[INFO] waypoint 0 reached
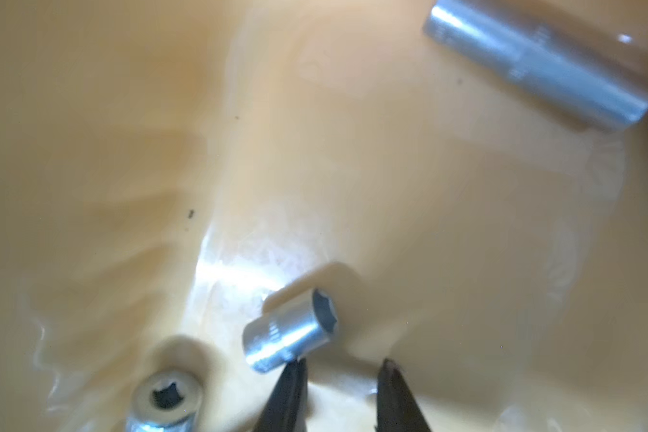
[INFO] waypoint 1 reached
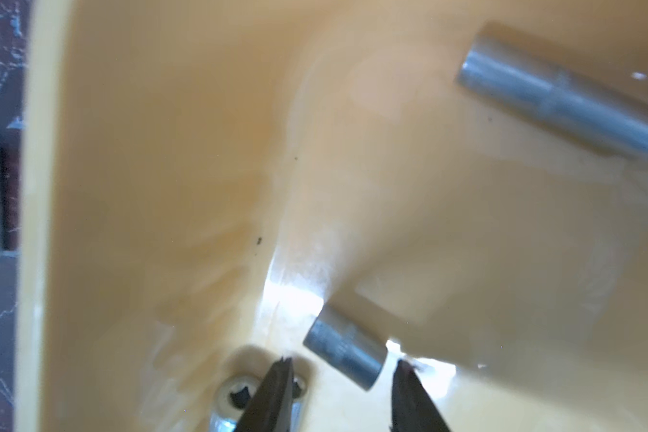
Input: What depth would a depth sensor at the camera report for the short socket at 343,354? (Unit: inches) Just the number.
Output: 4.1
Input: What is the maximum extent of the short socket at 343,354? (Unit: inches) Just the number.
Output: 1.0
